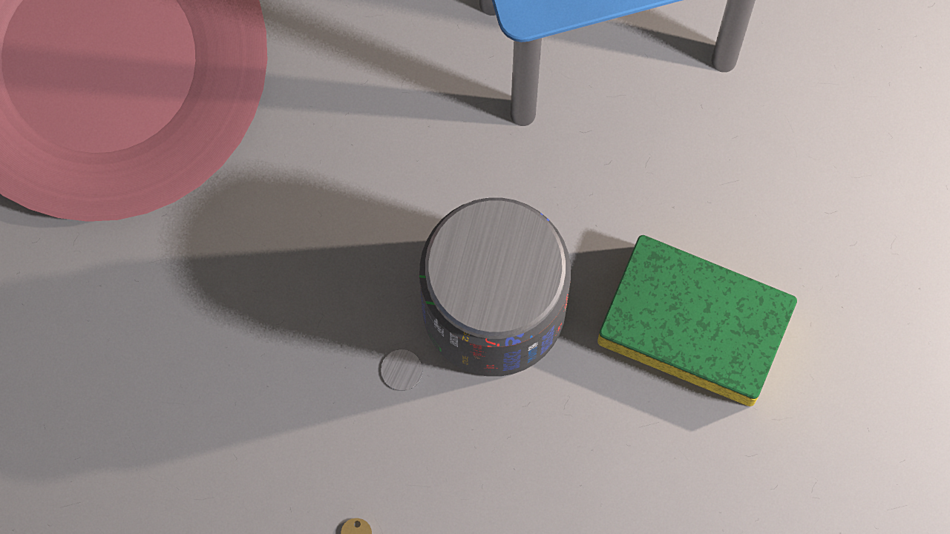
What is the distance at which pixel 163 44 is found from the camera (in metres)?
2.417

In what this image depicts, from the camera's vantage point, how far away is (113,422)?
2.383m

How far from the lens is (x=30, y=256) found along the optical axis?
2.400 metres

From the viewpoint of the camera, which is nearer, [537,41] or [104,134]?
[537,41]

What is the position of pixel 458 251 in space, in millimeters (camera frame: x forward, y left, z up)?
(2252, 9, 9)

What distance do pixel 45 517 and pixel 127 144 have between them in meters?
0.228

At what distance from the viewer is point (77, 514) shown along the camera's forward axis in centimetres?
237.4

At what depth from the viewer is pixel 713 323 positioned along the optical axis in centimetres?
235.3

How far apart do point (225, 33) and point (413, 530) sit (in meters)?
0.318

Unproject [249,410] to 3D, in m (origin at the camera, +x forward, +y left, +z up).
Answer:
(2.385, 0.134, -0.085)

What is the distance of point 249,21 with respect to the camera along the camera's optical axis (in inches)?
94.85

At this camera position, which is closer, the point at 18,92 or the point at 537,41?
the point at 537,41

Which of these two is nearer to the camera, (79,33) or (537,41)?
(537,41)

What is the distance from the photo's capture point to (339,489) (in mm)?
2377

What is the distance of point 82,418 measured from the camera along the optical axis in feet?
7.820

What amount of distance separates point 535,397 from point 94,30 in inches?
13.58

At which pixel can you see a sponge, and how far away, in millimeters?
[696,320], 2354 millimeters

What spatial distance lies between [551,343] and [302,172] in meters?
0.185
